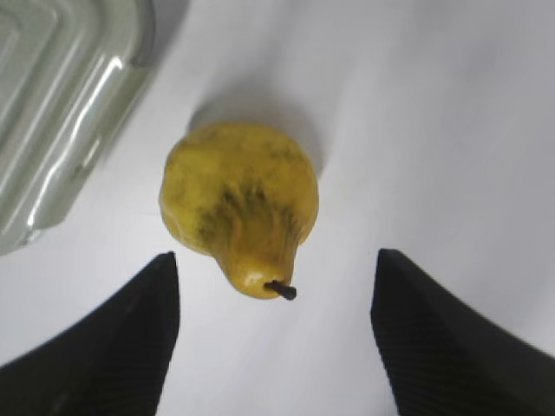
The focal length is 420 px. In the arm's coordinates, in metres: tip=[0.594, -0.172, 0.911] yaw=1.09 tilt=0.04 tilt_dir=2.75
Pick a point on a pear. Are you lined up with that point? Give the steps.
Pear: pixel (238, 203)
Going straight down, the gripper lands at: (273, 201)
Offset right in the image ≈ -0.014 m
Offset up in the image ≈ -0.001 m
Image right, in the arm's axes = (cos(yaw), sin(yaw)) = (cos(1.09), sin(1.09)) = (0.462, 0.887)
Image up, in the arm's axes = (-sin(yaw), cos(yaw)) = (-0.887, 0.462)
Move = offset right × image right + offset up × image up = -0.014 × (0.462, 0.887) + (-0.001) × (-0.887, 0.462) = (-0.006, -0.013) m
New position = tip + move = (0.594, -0.172) + (-0.006, -0.013) = (0.588, -0.185) m
Length of the move = √((-0.006)² + (-0.013)²) = 0.014 m
Lined up (within 0.02 m)? 0.014 < 0.02, so yes
